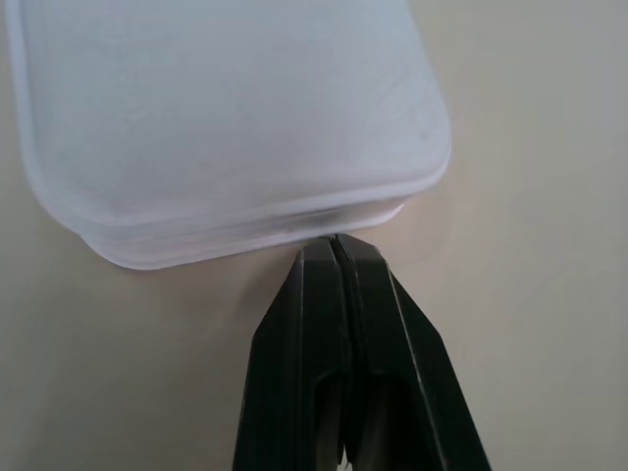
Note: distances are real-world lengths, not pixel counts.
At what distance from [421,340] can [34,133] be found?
3.19 inches

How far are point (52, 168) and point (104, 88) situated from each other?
2.0cm

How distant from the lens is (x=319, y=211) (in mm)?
87

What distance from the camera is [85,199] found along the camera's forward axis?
7.3 cm

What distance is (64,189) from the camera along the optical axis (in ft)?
0.238

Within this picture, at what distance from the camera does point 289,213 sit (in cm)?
8.5

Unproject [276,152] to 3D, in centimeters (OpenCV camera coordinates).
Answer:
(-0.7, -1.9, 8.7)

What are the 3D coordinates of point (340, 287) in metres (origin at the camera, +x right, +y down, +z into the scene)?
(0.006, 0.009, 0.067)

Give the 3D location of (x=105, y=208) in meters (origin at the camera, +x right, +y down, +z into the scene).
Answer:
(-0.039, -0.005, 0.073)

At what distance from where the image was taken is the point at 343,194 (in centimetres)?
8.8

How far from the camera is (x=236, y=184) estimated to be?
0.270 feet

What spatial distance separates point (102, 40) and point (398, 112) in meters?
0.070

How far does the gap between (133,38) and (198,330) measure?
6.7cm

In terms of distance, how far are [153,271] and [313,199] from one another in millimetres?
42

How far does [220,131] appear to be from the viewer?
3.33 inches

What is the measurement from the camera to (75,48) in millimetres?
82

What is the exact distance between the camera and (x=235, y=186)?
82mm

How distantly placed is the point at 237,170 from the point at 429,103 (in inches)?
2.15
